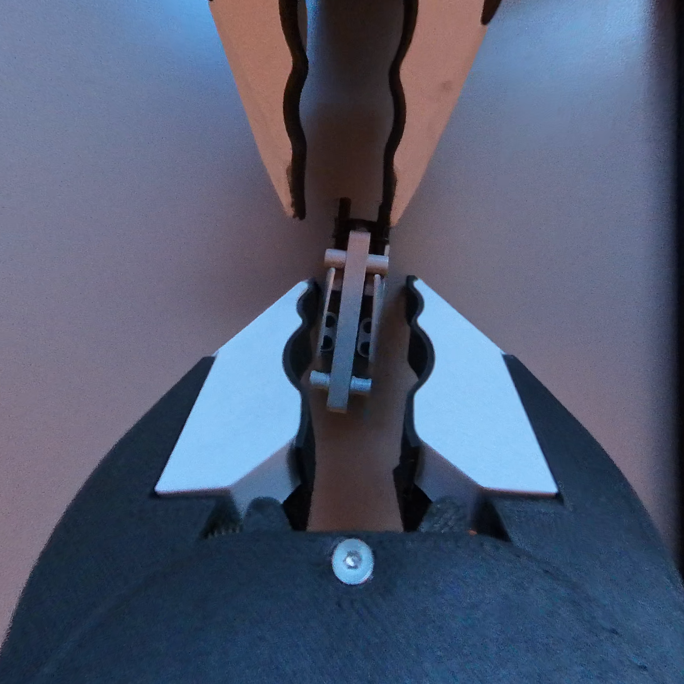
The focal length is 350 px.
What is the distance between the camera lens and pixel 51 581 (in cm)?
5.8

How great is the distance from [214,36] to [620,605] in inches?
8.98

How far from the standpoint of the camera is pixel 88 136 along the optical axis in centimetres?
16.2

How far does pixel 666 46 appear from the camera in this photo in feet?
0.452

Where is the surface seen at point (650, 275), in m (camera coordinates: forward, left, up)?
(0.142, -0.134, 0.029)

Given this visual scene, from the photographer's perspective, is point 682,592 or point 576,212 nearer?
point 682,592

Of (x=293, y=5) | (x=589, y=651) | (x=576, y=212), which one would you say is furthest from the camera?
(x=576, y=212)

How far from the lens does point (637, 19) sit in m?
0.139

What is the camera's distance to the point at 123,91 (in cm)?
16.0

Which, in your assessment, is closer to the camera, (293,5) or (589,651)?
(589,651)

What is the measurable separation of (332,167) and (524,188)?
0.280ft

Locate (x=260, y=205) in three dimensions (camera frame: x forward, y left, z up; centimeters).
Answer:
(15.6, 3.5, 6.2)

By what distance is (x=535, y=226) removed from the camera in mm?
146

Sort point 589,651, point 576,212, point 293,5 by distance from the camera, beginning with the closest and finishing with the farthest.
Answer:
point 589,651, point 293,5, point 576,212

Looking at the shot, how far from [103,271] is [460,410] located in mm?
163

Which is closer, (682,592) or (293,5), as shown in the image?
(682,592)

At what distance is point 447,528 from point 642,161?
179 mm

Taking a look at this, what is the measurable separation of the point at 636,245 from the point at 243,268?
172 millimetres

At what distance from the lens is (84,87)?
6.35 inches

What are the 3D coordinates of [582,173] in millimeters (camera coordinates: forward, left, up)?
(143, -107, 75)

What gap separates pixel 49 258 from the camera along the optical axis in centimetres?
16.4

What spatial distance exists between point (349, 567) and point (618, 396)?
0.147 m

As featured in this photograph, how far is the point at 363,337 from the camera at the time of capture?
13.7cm
